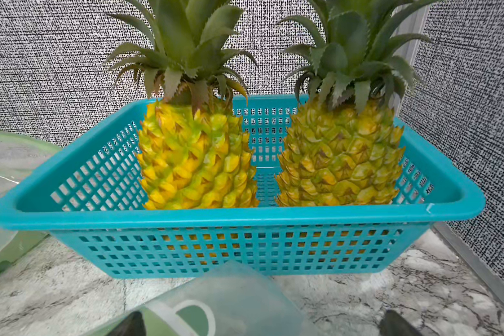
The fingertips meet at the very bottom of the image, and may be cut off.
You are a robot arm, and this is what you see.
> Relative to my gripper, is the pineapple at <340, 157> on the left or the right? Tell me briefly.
Right, judging by the image.
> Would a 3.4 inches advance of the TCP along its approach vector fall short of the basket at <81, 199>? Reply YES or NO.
YES
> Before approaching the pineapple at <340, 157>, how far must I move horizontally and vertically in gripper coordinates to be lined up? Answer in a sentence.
It's 2.2 inches right and 1.0 inches up in the gripper's frame.
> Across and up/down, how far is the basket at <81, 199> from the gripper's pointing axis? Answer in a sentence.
To center the basket at <81, 199> on the tool axis, the gripper moves 7.0 inches left and 1.0 inches down.
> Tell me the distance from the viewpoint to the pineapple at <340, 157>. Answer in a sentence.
I'd say 7.2 inches.
